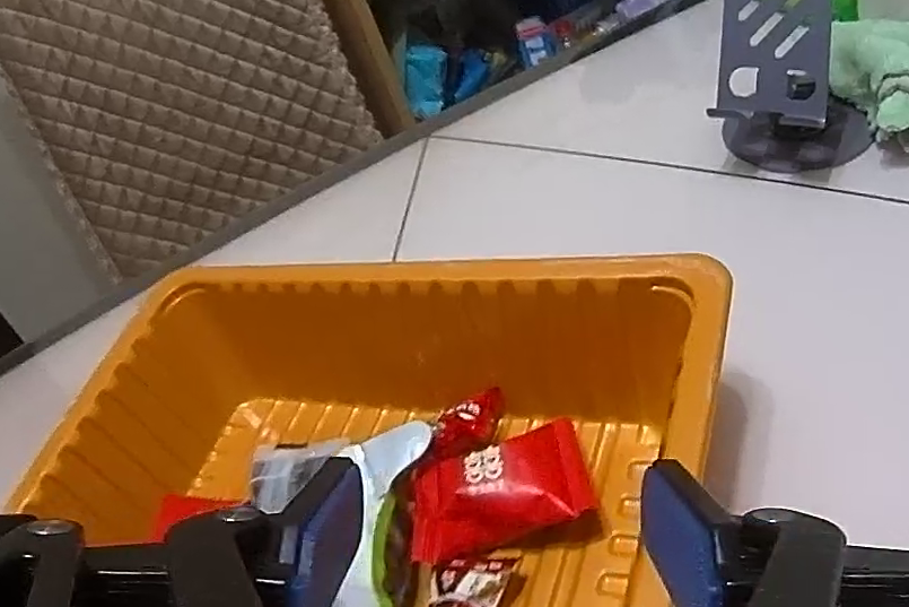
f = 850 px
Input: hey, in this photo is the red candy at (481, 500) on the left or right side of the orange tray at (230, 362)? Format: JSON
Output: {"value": "right"}
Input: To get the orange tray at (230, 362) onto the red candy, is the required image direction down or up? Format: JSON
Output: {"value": "down"}
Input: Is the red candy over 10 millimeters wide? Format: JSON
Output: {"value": true}
